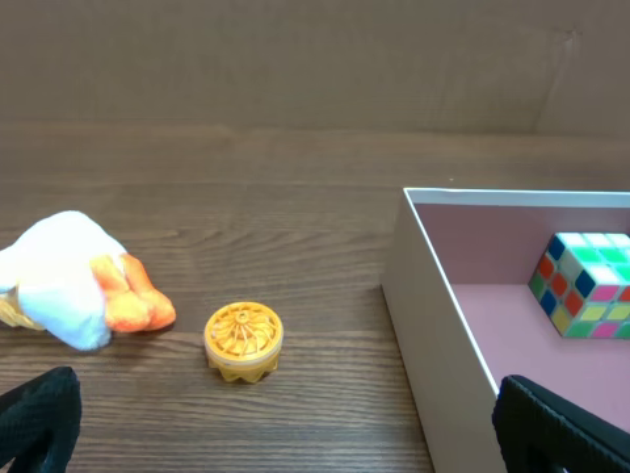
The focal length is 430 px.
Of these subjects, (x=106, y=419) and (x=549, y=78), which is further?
(x=549, y=78)

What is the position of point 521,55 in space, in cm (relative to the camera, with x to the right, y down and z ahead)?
(26.8, -23.5, 56.8)

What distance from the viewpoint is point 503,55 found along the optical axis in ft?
1.858

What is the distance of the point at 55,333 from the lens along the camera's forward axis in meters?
0.261

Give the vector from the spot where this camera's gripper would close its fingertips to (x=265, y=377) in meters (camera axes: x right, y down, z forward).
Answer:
(-0.026, 0.058, 0.181)

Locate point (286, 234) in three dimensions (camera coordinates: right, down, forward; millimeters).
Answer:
(-27, -2, 401)

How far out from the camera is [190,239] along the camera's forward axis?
384mm

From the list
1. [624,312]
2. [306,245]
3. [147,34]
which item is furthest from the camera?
[147,34]

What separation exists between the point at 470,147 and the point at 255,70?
0.305 meters

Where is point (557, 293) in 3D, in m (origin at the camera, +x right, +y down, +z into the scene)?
(0.181, 0.043, 0.329)

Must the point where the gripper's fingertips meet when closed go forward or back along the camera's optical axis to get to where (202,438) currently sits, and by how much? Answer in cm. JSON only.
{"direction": "forward", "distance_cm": 14.5}

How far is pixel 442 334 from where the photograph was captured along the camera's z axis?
0.219m

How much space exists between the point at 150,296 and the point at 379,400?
165 millimetres

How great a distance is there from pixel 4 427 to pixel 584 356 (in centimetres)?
34.9

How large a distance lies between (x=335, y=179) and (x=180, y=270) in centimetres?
21.6

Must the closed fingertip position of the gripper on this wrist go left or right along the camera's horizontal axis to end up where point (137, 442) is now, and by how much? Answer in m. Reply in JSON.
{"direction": "left", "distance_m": 0.094}

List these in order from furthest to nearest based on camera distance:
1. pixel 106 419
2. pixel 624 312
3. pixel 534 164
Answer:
pixel 534 164 > pixel 624 312 > pixel 106 419

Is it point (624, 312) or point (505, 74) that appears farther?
point (505, 74)

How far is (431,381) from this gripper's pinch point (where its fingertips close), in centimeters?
16.8

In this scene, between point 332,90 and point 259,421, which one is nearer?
point 259,421

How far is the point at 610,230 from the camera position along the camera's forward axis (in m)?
0.332

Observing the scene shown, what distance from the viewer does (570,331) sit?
31.9 centimetres

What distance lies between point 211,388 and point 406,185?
32.1cm

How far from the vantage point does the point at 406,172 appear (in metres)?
0.518

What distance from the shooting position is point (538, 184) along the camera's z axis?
51.6cm

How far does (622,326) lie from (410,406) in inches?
6.91

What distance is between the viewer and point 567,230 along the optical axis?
33.0cm
